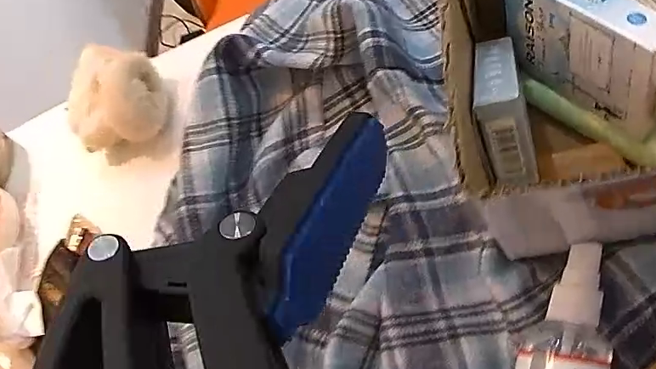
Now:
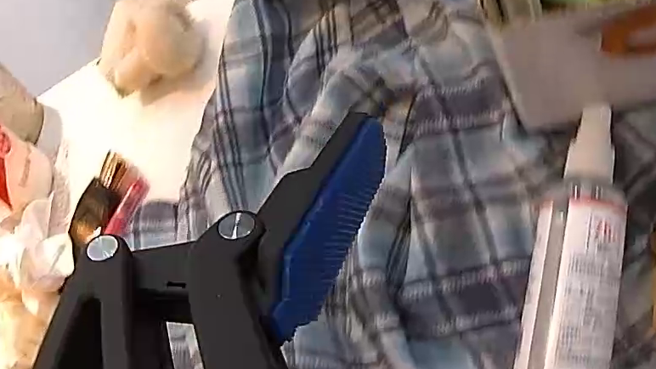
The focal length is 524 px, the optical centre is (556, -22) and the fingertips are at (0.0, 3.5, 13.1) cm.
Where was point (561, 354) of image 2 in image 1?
out of view
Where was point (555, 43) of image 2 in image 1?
[544, 200]
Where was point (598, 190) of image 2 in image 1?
[581, 344]
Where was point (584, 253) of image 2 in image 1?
out of view
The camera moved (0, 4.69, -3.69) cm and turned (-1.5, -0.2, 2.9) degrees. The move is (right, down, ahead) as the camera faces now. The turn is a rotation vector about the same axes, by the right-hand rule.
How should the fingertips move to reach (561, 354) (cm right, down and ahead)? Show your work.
Match in image 1: out of view, so can't triangulate
Depth by eye ≈ 15.9 cm
Right of the camera ≈ 0.2 cm
Down from the camera ≈ 14.1 cm
Offset = (right, down, depth) - fingertips = (0.2, 14.1, 15.9) - (0.0, 3.5, 13.1) = (0.2, 10.6, 2.8) cm
Between the fingers? no
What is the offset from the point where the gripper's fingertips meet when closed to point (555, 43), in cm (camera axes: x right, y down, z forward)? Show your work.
Match in image 1: (544, 200)
Lens distortion: too large to triangulate
Depth by eye ≈ 20.3 cm
Right of the camera = (x - centre x) * depth / focal length = (555 - 556) * 20.3 / 524 = 0.0 cm
Down from the camera = (y - centre y) * depth / focal length = (43 - (-22)) * 20.3 / 524 = 2.5 cm
Offset = (right, down, depth) - fingertips = (0.0, 2.5, 20.3) - (0.0, 3.5, 13.1) = (0.0, -1.0, 7.2) cm
Between the fingers? no
